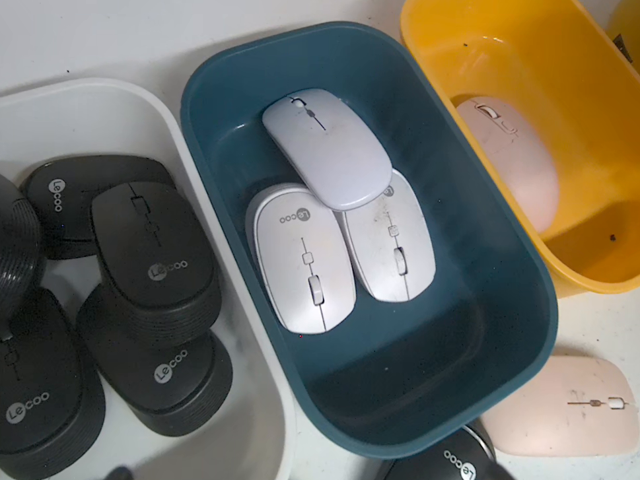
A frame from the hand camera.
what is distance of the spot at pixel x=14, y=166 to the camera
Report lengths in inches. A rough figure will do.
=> Roughly 11 inches.
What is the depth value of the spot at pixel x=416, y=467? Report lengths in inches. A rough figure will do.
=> Roughly 10 inches.
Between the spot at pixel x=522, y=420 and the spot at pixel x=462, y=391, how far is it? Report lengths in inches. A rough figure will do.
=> Roughly 2 inches.
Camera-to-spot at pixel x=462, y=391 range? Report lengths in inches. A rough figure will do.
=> Roughly 10 inches.
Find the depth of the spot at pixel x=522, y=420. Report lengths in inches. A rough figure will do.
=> Roughly 11 inches.
